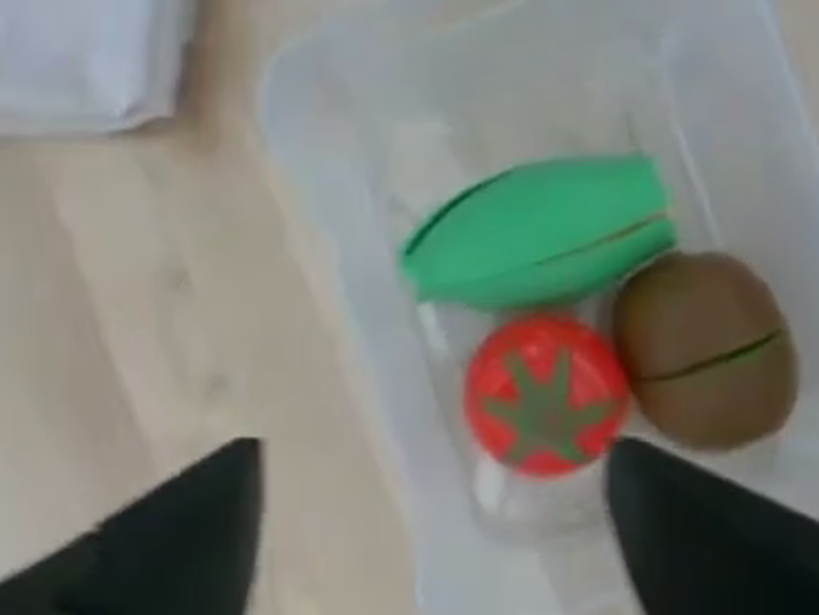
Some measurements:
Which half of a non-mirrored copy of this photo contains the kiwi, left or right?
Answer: right
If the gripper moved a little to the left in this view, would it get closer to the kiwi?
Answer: no
